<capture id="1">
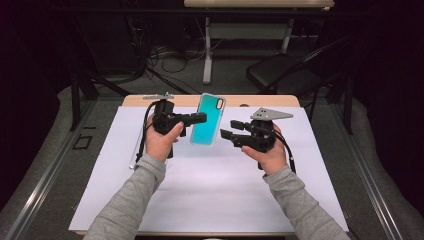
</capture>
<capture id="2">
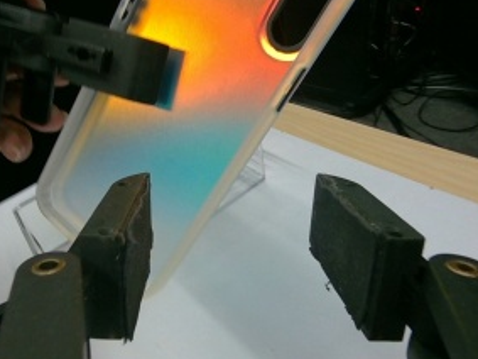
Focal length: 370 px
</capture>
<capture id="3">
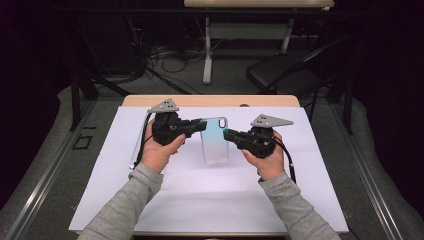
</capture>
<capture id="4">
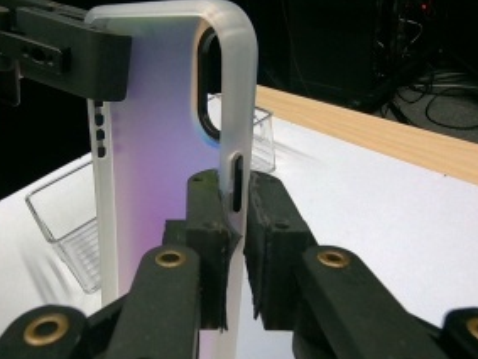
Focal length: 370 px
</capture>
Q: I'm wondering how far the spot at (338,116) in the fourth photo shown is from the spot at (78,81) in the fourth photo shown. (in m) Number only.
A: 0.477
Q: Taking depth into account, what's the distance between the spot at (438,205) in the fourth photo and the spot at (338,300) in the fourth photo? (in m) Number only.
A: 0.338
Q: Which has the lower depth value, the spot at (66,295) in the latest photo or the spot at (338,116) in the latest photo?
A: spot at (66,295) in the latest photo
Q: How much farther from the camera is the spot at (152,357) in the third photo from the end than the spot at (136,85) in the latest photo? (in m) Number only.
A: 0.183
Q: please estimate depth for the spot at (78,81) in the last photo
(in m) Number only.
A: 0.118
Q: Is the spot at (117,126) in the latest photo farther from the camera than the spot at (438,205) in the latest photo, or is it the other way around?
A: spot at (438,205) in the latest photo
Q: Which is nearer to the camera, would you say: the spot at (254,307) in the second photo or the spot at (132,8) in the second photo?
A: spot at (132,8) in the second photo
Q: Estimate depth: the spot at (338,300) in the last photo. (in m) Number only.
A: 0.061
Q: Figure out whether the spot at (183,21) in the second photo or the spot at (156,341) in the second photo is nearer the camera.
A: spot at (183,21) in the second photo
